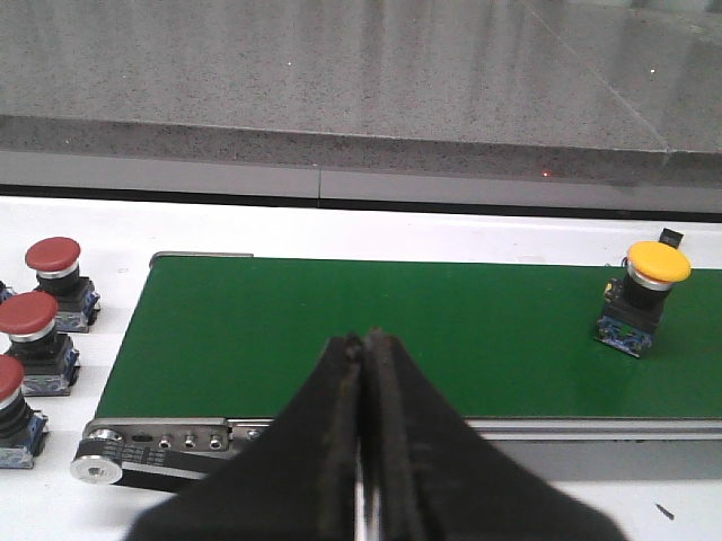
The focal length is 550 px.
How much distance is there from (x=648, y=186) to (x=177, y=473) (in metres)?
0.576

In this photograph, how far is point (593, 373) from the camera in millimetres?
374

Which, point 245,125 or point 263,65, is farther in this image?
point 263,65

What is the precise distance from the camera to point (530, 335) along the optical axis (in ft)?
1.306

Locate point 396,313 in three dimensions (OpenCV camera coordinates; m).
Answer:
(0.025, 0.050, 0.407)

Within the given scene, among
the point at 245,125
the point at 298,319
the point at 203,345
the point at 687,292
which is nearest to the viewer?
the point at 203,345

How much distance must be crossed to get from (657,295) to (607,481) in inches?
5.30

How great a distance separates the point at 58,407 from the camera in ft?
1.325

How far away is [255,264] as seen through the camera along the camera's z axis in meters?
0.439

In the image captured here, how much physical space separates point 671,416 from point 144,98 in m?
0.560

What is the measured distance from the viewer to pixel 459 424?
80 mm

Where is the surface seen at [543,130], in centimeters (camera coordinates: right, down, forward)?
(20.1, -12.8, 61.7)

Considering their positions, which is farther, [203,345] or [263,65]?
[263,65]

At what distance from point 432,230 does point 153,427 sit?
37.2cm

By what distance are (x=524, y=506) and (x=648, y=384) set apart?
0.359 m

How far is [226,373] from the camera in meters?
0.353

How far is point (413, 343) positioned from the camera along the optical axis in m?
0.385

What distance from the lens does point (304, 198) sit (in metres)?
0.633

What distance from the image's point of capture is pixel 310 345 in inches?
14.83

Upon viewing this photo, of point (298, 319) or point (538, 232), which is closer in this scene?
point (298, 319)

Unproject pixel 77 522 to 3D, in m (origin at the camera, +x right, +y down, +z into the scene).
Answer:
(-0.174, 0.169, 0.340)

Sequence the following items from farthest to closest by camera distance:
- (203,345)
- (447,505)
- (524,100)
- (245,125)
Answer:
1. (524,100)
2. (245,125)
3. (203,345)
4. (447,505)

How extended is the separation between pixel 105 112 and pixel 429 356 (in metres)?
0.415
